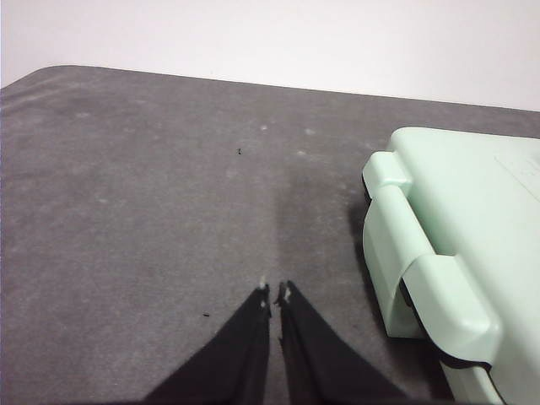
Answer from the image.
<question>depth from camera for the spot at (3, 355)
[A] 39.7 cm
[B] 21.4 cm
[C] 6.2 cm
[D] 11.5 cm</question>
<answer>[B] 21.4 cm</answer>
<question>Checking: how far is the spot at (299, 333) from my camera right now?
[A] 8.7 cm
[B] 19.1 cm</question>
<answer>[A] 8.7 cm</answer>
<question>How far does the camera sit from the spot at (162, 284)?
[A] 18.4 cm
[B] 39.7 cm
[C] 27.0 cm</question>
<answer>[C] 27.0 cm</answer>
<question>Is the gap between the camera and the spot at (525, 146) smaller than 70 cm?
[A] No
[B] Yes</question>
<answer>[B] Yes</answer>
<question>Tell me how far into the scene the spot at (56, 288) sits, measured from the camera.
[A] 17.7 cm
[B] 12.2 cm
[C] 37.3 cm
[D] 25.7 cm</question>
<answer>[D] 25.7 cm</answer>
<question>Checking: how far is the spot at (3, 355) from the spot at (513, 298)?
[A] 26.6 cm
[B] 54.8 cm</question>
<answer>[A] 26.6 cm</answer>
